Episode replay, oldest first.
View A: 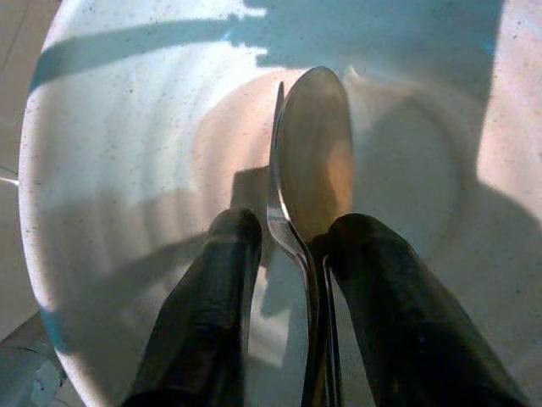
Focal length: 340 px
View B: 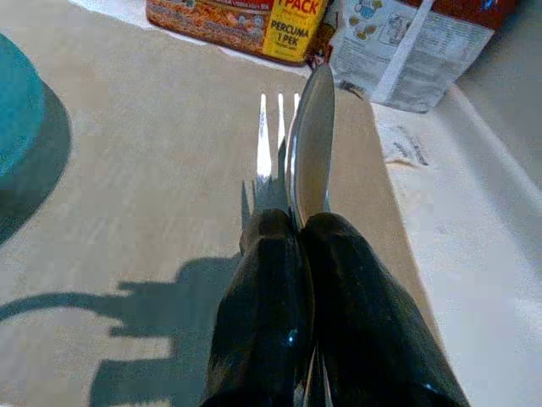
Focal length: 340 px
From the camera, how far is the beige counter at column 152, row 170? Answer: 20.4 cm
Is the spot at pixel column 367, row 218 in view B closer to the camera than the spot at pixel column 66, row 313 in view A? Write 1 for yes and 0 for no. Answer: 0
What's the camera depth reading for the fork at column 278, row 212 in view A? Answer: 10.2 cm
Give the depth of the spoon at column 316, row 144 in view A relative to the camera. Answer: 11.6 cm
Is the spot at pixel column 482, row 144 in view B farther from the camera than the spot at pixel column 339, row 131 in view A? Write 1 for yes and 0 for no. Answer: 1
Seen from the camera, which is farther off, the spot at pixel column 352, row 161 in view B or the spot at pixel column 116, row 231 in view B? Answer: the spot at pixel column 352, row 161 in view B
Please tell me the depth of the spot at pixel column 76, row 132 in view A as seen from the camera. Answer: 10.9 cm
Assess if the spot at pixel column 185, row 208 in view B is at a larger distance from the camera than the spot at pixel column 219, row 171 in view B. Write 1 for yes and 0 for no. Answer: 0
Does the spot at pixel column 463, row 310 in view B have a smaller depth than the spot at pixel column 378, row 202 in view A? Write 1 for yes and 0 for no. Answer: 0
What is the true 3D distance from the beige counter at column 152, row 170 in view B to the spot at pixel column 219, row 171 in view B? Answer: 4.1 cm
